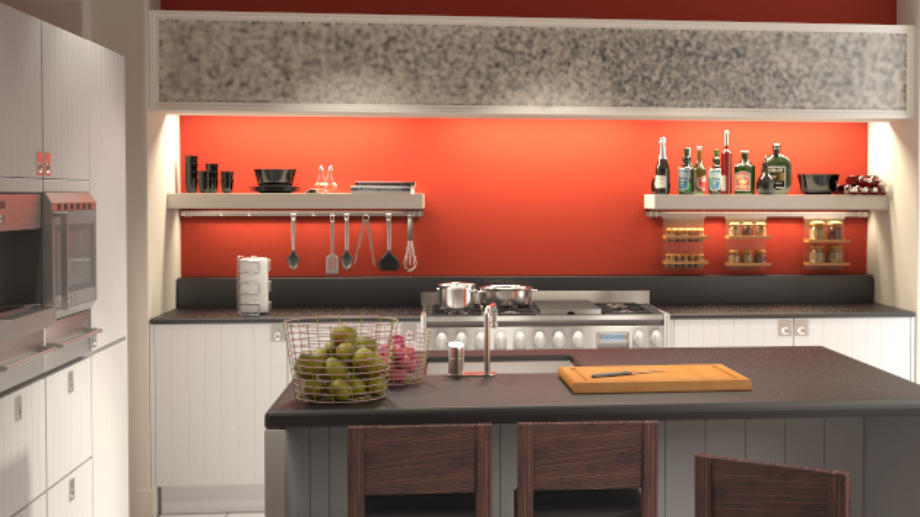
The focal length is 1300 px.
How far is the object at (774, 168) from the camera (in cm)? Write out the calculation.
Edge pixels: (779, 143), (774, 193)
True size ~ 29.8 cm
Size in pixels = sqrt((779 - 774)**2 + (193 - 143)**2) = 50 px
Distance = focal length * true size / size in pixels = 1300 * 29.8 / 50 = 774.8 cm
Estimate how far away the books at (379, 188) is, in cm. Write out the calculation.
Edge pixels: (350, 187), (415, 187)
True size ~ 36.6 cm
Size in pixels = 415 - 350 = 65 px
Distance = focal length * true size / size in pixels = 1300 * 36.6 / 65 = 732.0 cm
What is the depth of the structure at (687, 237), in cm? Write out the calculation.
Edge pixels: (684, 212), (684, 269)
True size ~ 33.5 cm
Size in pixels = 269 - 212 = 57 px
Distance = focal length * true size / size in pixels = 1300 * 33.5 / 57 = 764.0 cm
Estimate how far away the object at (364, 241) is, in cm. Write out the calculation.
Edge pixels: (367, 213), (369, 259)
True size ~ 26.6 cm
Size in pixels = sqrt((369 - 367)**2 + (259 - 213)**2) = 46 px
Distance = focal length * true size / size in pixels = 1300 * 26.6 / 46 = 751.7 cm
